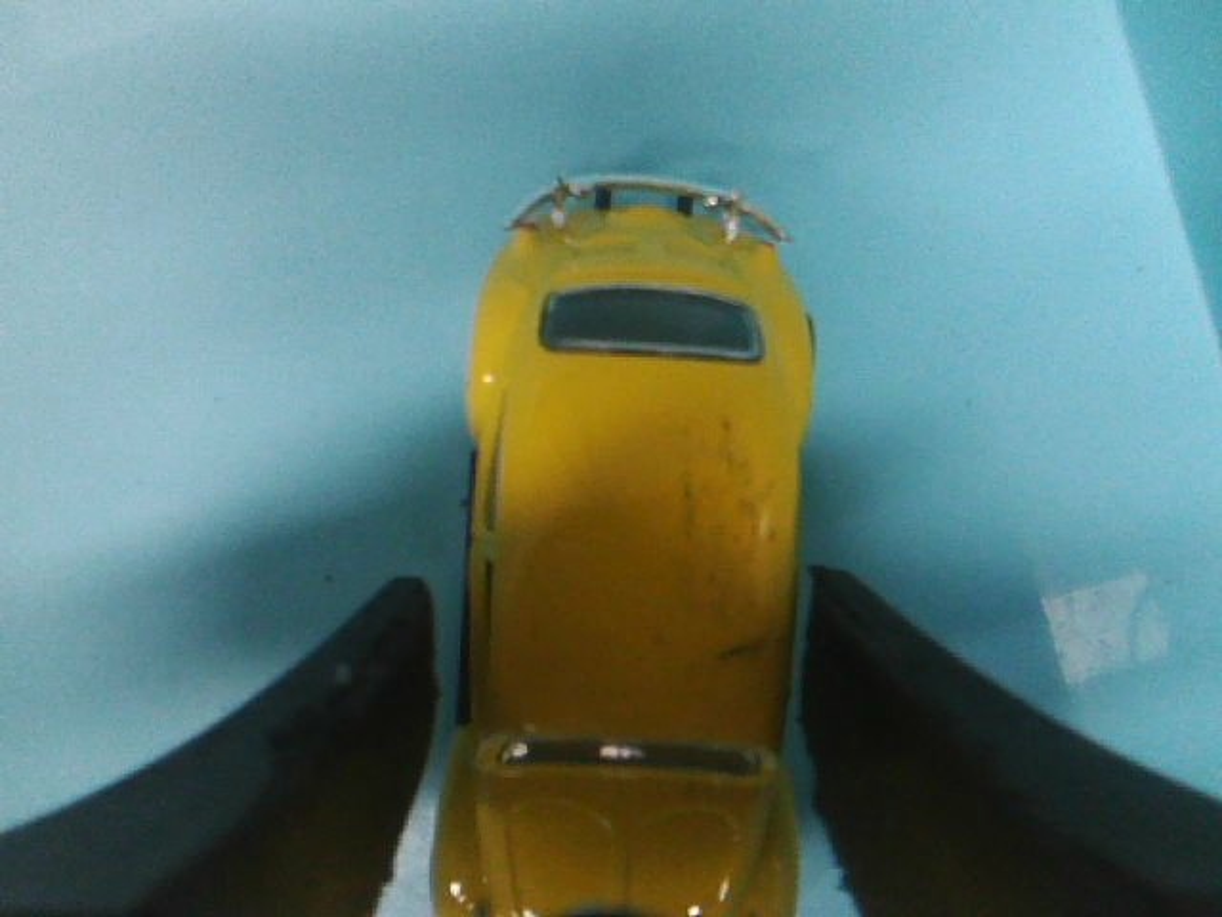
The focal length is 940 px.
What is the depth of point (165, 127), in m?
0.14
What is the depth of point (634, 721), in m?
0.10
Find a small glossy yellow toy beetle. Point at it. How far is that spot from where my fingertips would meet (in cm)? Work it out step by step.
Where the fingertips would meet: pixel (608, 688), depth ≈ 11.6 cm
Small glossy yellow toy beetle: pixel (642, 354), depth ≈ 10.5 cm
Forward = object depth − fingertip depth = 10.5 − 11.6 = -1.1 cm
Right of the fingertips ≈ 0.4 cm
Down from the fingertips ≈ -4.0 cm
Total distance = √(forward² + right² + down²) = √((-1.1)² + 0.4² + (-4.0)²) = 4.2 cm
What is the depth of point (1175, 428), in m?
0.15
